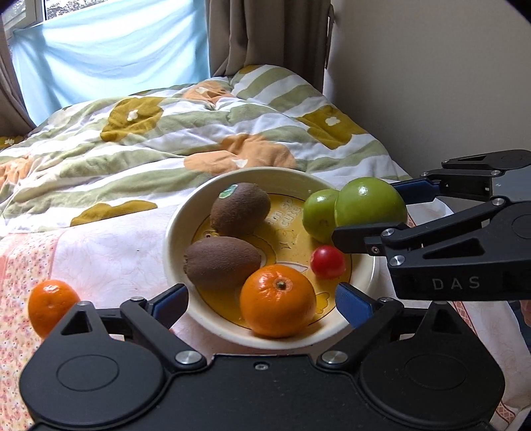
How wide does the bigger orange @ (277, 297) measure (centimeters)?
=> About 5.7 centimeters.
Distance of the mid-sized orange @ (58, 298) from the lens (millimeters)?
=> About 157 millimeters.
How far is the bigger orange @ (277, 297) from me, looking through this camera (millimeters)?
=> About 169 millimeters.
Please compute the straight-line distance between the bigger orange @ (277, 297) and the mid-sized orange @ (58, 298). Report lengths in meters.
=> About 0.192 meters.
